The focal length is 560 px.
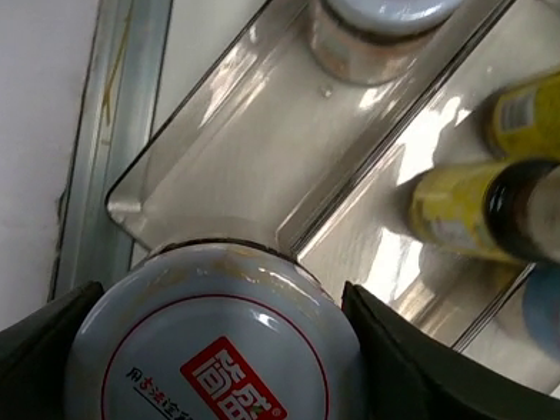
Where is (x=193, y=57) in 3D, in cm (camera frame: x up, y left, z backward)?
(8.0, 4.6, -29.7)

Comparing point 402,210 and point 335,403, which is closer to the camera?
point 335,403

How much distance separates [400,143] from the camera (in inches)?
11.69

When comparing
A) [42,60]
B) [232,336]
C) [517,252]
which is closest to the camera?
[232,336]

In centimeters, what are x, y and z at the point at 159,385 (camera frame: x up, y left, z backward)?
(-3.2, 2.2, -9.9)

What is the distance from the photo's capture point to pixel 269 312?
101 millimetres

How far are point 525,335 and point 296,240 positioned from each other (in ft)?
0.385

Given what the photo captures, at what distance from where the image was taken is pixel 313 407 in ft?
0.334

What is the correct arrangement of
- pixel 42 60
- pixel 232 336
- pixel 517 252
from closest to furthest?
pixel 232 336
pixel 517 252
pixel 42 60

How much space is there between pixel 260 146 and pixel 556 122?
0.138m

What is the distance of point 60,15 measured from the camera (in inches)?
11.61

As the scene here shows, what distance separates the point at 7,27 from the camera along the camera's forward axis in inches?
11.58

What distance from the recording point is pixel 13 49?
29.4 centimetres

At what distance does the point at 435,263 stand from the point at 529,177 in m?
0.126

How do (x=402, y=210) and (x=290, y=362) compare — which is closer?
(x=290, y=362)

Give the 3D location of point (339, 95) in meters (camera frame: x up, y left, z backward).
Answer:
(0.060, -0.031, -0.297)

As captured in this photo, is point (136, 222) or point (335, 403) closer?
point (335, 403)

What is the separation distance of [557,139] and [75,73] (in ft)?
0.766

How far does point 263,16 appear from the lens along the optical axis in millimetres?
296

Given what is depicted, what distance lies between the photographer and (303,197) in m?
0.297

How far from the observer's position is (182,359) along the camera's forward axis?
9.9 centimetres

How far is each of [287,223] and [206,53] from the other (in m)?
0.100

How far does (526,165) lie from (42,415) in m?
0.161
